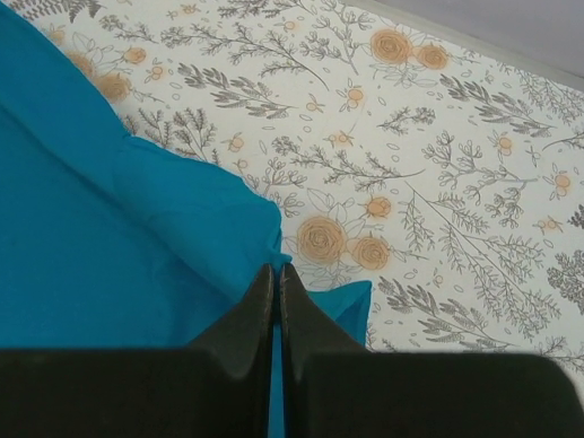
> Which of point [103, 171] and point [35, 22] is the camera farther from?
It's point [35, 22].
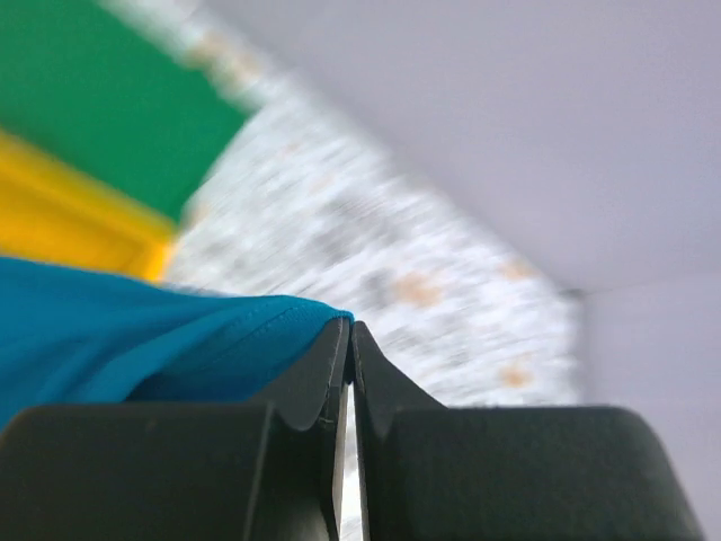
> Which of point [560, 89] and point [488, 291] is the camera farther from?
It's point [488, 291].
